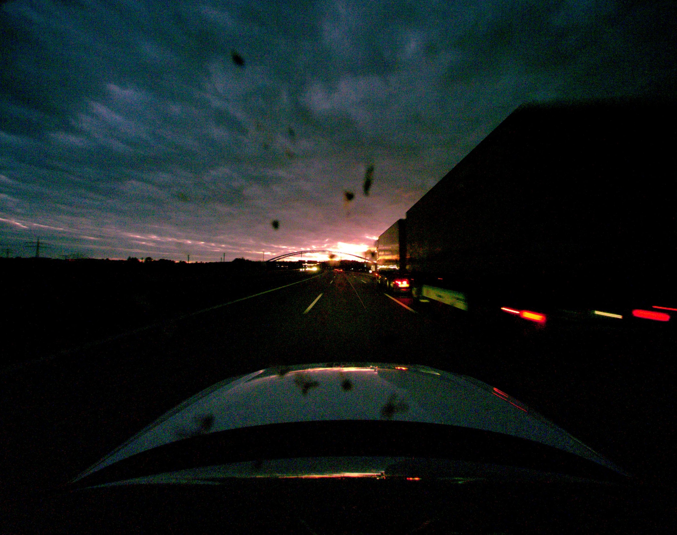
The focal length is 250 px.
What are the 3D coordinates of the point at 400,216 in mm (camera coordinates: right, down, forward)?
(2754, -2335, 12185)

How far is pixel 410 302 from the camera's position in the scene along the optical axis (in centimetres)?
1104

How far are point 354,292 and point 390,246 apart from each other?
139 inches

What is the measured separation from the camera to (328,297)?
523 inches

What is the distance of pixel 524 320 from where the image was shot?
3947 millimetres

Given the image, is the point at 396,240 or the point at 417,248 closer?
the point at 417,248

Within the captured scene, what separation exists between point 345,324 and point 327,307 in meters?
3.01

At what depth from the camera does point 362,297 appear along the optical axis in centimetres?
1306

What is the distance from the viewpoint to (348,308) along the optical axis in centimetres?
962

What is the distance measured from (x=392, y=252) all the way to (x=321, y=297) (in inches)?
189

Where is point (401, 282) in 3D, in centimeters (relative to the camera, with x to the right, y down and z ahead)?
(283, 81, 1236)

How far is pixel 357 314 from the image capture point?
8263 mm

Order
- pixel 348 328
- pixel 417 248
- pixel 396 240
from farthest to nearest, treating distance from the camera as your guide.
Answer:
pixel 396 240 → pixel 417 248 → pixel 348 328

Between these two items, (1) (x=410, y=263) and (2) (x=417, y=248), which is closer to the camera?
(2) (x=417, y=248)

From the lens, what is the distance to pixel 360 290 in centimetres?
1708

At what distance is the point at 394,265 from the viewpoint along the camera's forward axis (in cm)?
1422

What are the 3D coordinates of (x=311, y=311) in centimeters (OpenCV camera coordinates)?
(-111, 160, 899)

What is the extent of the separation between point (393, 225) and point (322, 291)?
619cm

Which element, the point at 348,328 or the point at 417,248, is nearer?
the point at 348,328

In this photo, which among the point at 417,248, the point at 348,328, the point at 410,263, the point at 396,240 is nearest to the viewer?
the point at 348,328

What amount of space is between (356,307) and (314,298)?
3.57m

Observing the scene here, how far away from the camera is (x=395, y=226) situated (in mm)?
13528

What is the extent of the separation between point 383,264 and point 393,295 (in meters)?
4.23
